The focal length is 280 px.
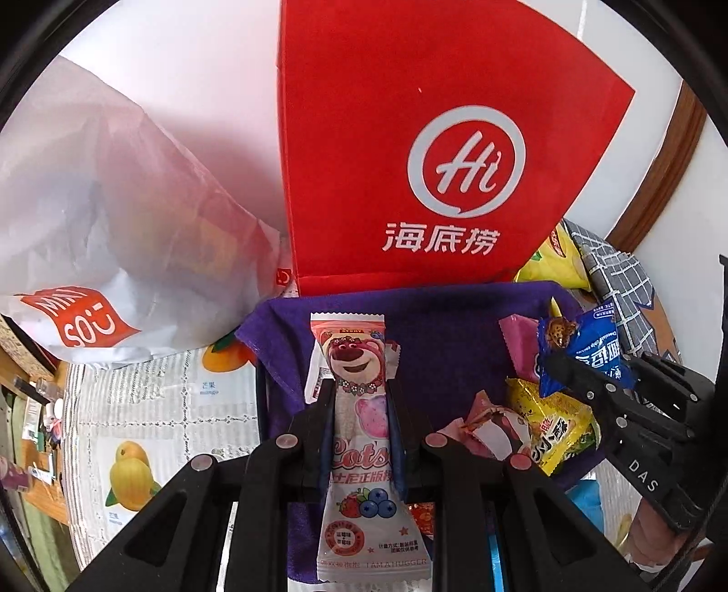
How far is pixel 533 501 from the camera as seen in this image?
48 mm

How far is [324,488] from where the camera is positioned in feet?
0.226

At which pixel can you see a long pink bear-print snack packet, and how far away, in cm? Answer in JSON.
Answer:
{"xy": [360, 437], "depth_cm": 9.2}

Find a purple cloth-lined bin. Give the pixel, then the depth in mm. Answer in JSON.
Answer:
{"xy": [437, 328], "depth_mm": 255}

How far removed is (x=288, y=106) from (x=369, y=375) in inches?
5.01

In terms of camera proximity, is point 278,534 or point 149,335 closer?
point 278,534

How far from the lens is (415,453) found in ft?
0.239

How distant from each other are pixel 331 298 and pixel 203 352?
12.5 centimetres

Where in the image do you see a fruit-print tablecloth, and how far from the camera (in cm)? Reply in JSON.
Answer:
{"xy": [150, 424], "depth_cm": 17.8}

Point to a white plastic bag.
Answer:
[105,228]

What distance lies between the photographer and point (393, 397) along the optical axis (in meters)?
0.101

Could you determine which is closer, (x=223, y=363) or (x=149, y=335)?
(x=149, y=335)

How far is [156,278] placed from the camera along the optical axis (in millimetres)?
127

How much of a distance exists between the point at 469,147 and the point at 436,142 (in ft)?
0.071

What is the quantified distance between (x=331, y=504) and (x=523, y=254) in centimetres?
24.9

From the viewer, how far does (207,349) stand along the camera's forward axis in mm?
222

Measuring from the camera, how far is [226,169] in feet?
0.724

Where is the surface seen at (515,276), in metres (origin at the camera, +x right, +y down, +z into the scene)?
(0.167, -0.043, 0.263)

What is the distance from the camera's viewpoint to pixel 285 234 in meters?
0.283

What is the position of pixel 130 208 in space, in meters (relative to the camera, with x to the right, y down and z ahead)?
(-0.113, -0.053, 0.096)

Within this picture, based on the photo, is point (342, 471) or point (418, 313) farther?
point (418, 313)

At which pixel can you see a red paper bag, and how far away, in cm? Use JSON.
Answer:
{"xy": [432, 173], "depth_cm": 14.9}
